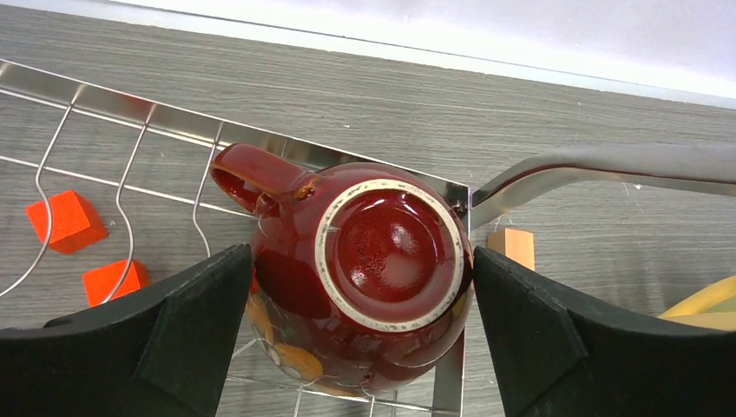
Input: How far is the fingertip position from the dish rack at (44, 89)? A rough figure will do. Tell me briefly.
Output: 19cm in a straight line.
